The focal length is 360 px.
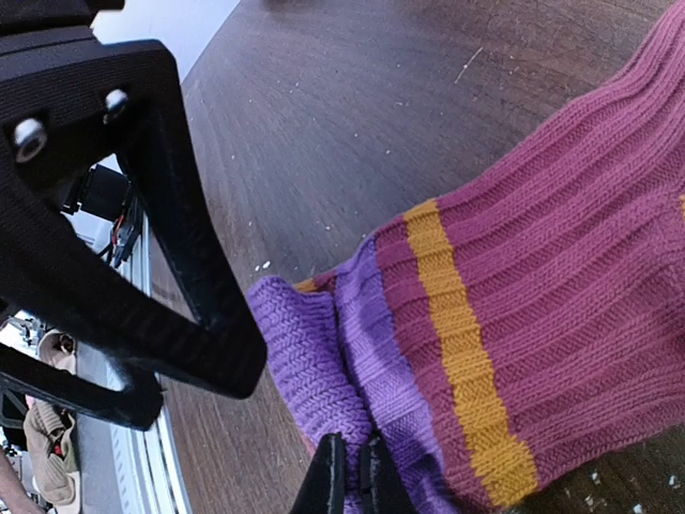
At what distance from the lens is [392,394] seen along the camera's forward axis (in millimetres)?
84

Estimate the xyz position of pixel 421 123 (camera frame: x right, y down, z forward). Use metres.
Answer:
(0.026, -0.046, 0.121)

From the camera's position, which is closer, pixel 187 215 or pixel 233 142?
pixel 187 215

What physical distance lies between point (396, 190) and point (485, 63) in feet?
0.185

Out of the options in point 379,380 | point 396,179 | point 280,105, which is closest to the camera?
point 379,380

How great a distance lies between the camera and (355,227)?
128mm

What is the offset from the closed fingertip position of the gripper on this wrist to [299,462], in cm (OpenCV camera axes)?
(-1.9, 1.8, 2.1)

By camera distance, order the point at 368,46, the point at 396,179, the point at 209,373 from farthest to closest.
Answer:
1. the point at 368,46
2. the point at 396,179
3. the point at 209,373

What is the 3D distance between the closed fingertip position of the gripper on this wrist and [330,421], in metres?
0.013

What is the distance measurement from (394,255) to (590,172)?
0.056 metres

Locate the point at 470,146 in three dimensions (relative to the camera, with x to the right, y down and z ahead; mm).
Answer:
(38, -34, 105)

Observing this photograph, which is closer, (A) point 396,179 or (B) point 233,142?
(A) point 396,179

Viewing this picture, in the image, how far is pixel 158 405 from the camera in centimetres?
10.1

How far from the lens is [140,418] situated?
93 mm

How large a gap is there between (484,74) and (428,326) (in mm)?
87

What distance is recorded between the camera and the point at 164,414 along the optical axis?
0.193 meters

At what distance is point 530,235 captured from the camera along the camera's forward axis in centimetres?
7.9

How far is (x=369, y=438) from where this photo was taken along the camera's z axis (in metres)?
0.085

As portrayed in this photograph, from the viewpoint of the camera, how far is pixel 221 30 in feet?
1.409

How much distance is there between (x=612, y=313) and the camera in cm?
6.1

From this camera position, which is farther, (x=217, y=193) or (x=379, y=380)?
(x=217, y=193)

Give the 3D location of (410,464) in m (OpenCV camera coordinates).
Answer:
(0.015, 0.049, 0.075)

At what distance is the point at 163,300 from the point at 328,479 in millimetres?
216

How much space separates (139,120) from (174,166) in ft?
0.046

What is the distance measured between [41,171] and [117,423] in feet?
0.257

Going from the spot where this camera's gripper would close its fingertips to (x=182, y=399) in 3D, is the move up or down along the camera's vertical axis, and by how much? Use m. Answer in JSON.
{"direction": "down", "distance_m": 0.028}

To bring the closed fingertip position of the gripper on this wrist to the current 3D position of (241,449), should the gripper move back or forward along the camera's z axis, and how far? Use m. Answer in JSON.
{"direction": "forward", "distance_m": 0.043}
